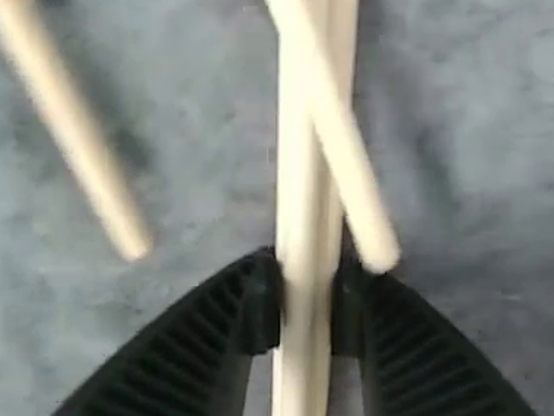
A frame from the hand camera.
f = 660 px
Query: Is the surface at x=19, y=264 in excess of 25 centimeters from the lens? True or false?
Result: False
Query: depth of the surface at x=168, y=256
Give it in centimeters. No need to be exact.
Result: 13 centimeters
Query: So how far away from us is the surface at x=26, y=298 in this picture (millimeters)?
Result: 138 millimeters
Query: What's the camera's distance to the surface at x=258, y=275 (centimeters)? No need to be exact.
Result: 11 centimeters
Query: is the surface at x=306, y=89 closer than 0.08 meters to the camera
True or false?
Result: False
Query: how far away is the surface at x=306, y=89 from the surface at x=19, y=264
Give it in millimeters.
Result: 71 millimeters
